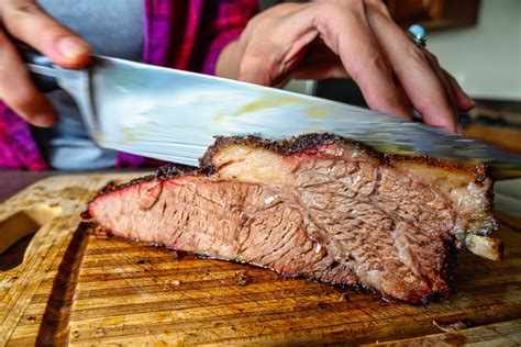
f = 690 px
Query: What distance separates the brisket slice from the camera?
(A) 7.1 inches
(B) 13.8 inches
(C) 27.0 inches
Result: (B) 13.8 inches
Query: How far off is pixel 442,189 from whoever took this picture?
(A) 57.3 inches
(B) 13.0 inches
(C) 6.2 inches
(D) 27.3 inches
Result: (B) 13.0 inches
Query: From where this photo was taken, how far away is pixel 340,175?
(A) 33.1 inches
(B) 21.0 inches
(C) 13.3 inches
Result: (C) 13.3 inches
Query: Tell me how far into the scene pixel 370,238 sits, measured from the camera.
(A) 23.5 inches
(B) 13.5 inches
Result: (B) 13.5 inches
